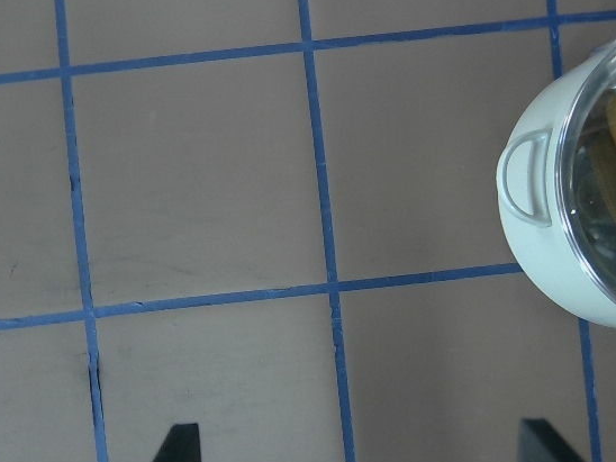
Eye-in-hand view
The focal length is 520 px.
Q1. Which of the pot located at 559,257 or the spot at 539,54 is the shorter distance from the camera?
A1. pot located at 559,257

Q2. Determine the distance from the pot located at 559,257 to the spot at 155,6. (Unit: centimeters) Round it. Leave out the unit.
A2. 43

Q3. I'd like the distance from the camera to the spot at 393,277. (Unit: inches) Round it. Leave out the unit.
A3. 20

